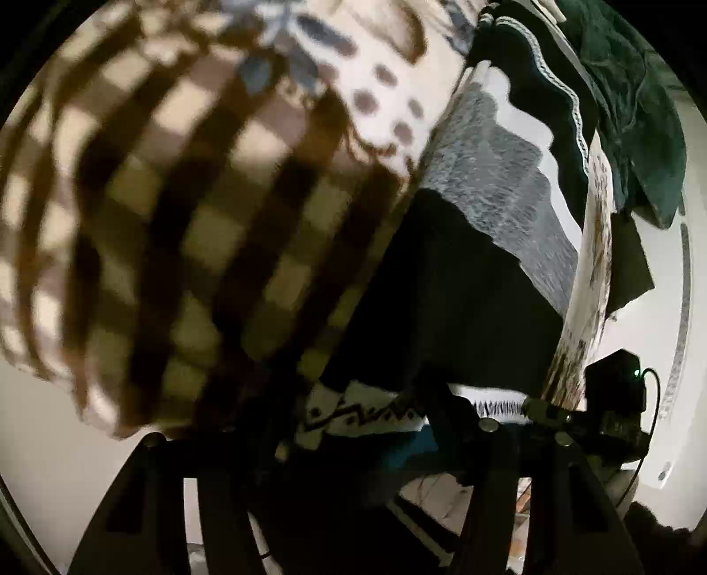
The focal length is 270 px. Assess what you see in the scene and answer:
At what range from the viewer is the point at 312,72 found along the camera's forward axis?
8.6 cm

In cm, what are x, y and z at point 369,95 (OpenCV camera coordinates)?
(0.7, -9.5, 10.1)

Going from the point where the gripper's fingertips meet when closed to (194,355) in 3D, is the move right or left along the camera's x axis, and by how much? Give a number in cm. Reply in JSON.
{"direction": "left", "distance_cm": 6.2}

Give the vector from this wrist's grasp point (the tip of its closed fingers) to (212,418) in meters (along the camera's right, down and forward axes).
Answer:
(-0.063, 0.018, -0.030)

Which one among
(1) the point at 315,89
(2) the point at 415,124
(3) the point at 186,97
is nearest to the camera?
(3) the point at 186,97

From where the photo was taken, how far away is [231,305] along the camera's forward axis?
9.5cm

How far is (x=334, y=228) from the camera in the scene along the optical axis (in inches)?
4.29

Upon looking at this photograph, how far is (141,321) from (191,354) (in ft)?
0.080

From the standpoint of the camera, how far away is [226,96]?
0.072m

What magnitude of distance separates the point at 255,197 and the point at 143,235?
0.145 ft

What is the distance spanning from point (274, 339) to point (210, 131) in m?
0.086

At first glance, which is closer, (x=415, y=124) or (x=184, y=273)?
(x=184, y=273)

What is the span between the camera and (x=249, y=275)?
0.096 m

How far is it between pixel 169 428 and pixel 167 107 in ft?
0.431

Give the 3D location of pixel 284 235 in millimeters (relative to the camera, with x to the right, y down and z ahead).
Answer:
(-27, -24, 99)

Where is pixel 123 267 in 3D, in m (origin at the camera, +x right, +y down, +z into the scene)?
(-0.082, -0.011, 0.070)

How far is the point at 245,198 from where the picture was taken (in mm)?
88

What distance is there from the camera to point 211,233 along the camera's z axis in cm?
8.5

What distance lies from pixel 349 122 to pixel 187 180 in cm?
7.1

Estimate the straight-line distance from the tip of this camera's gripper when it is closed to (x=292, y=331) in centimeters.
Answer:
3.9

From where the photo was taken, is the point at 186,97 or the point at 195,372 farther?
the point at 195,372

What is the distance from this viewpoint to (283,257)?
0.101 metres

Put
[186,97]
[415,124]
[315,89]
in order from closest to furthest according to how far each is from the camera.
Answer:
[186,97]
[315,89]
[415,124]

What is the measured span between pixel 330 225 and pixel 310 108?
52 millimetres

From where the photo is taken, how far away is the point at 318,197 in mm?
103

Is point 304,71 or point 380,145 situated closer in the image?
point 304,71
